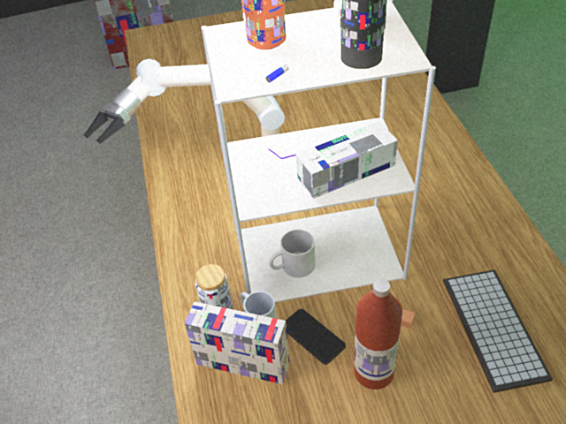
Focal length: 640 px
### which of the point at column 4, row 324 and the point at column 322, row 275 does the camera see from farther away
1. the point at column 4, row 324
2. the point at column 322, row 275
1.

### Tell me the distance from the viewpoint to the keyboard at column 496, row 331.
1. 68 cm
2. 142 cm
2.

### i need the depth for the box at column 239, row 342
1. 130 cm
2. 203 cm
1.

